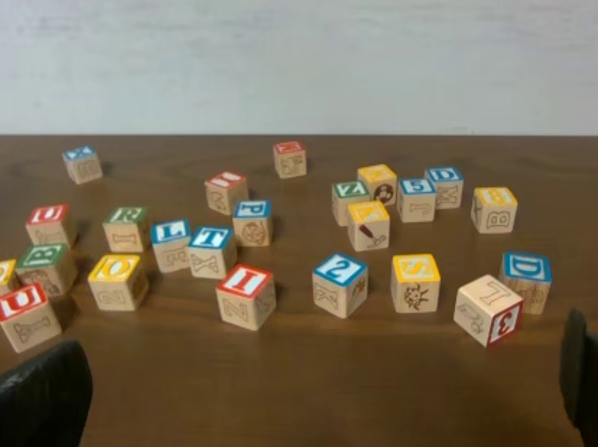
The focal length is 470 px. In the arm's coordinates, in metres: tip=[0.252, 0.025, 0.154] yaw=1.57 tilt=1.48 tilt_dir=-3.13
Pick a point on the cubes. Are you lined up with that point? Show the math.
Cubes: pixel (340, 287)
Spot straight below the gripper: below the picture
Gap right in the picture ≈ 0.004 m
Gap up in the picture ≈ 0.187 m
Picture right, in the arm's axes = (cos(yaw), sin(yaw)) = (cos(1.57), sin(1.57)) = (0.001, 1.000)
Picture up, in the arm's axes = (-sin(yaw), cos(yaw)) = (-1.000, 0.001)
Move = gap right · picture right + gap up · picture up = 0.004 · (0.001, 1.000) + 0.187 · (-1.000, 0.001) = (-0.187, 0.004) m
Goal = tip + move = (0.252, 0.025) + (-0.187, 0.004) = (0.065, 0.029) m
Distance to move = √((-0.187)² + 0.004²) = 0.187 m
Lined up (within 0.02 m)? 0.187 ≥ 0.02, so no
